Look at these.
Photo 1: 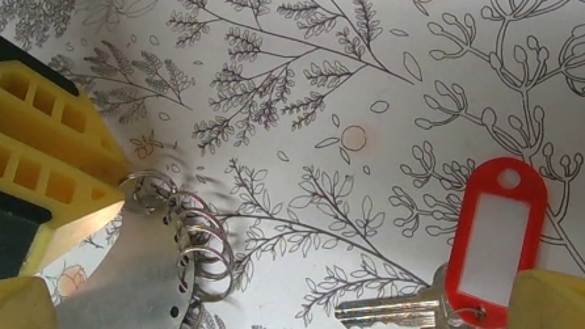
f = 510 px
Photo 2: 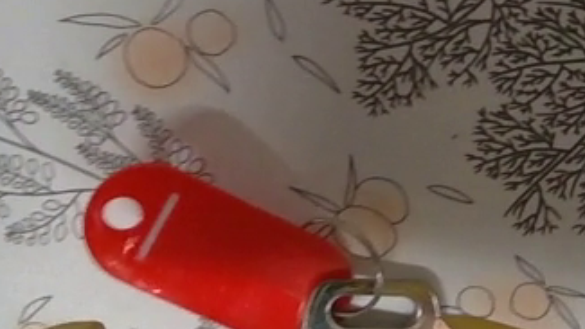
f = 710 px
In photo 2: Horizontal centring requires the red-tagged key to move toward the right.
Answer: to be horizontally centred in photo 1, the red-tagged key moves left.
